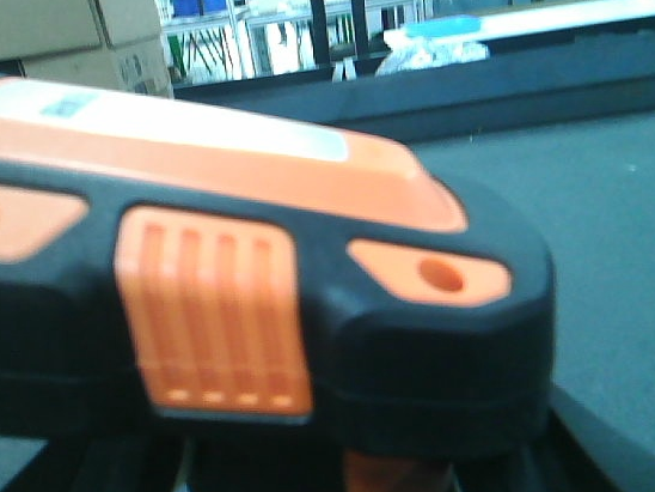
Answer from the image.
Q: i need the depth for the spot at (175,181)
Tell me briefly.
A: Depth: 7.2 centimeters.
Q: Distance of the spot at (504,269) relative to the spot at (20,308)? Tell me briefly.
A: I'd say 5.4 centimeters.
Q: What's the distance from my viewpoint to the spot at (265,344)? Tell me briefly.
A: About 6.7 centimeters.
